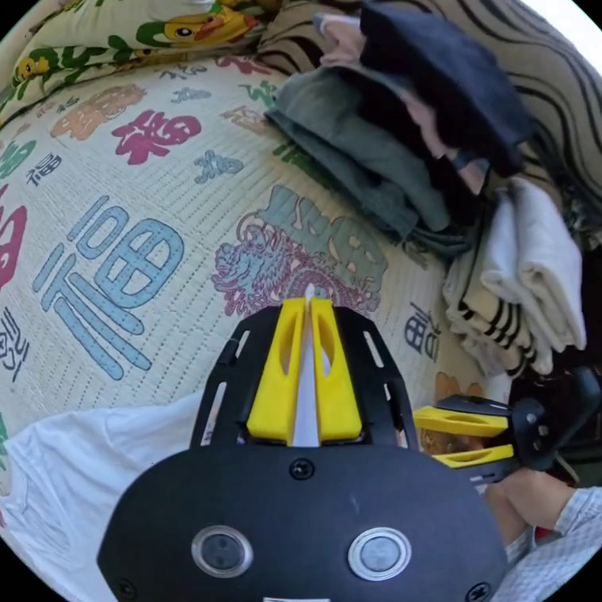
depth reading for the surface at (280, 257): 23.8 centimetres
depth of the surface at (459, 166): 21.2 centimetres
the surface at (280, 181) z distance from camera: 26.8 centimetres
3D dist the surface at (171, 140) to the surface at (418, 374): 46.6 centimetres
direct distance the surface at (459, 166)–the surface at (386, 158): 10.0 centimetres
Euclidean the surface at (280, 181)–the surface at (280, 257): 11.4 centimetres
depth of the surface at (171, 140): 23.5 centimetres
